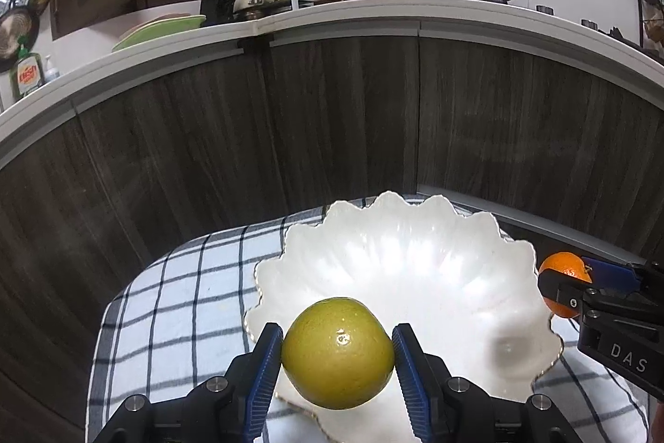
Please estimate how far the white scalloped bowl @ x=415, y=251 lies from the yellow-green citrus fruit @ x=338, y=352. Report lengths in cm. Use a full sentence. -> distance from the white scalloped bowl @ x=415, y=251 to the yellow-green citrus fruit @ x=338, y=352 is roughly 26 centimetres
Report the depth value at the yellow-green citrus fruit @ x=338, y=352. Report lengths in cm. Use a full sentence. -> In camera coordinates, the yellow-green citrus fruit @ x=338, y=352 has a depth of 10 centimetres.
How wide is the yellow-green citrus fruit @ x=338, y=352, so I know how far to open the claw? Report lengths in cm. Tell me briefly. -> The yellow-green citrus fruit @ x=338, y=352 is approximately 4 centimetres in width.
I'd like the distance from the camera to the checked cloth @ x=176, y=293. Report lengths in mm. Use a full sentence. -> Measured from the camera, the checked cloth @ x=176, y=293 is 335 millimetres away.
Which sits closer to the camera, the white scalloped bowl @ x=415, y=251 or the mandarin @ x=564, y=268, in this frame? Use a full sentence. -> Checking the white scalloped bowl @ x=415, y=251 against the mandarin @ x=564, y=268, the one with less depth is the mandarin.
